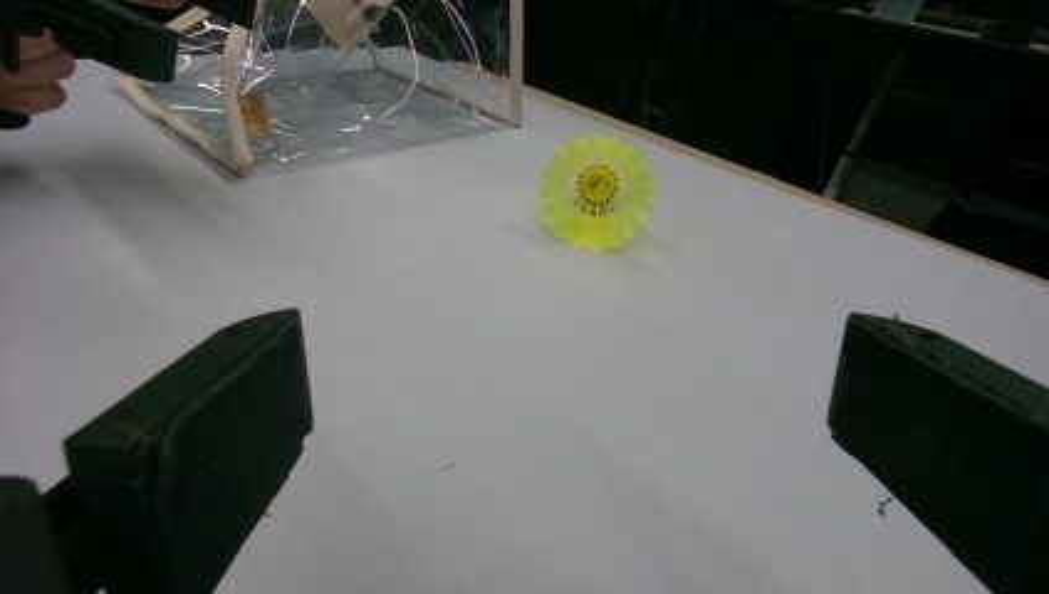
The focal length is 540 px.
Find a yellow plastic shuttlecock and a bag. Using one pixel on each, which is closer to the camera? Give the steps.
Yellow plastic shuttlecock: at (599, 186), depth ≈ 30.6 cm
Bag: at (369, 90), depth ≈ 48.1 cm
Depths: 30.6 < 48.1
Closer: yellow plastic shuttlecock
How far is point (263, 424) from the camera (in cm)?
7.3
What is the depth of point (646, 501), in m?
0.176
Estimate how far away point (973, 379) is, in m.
0.066
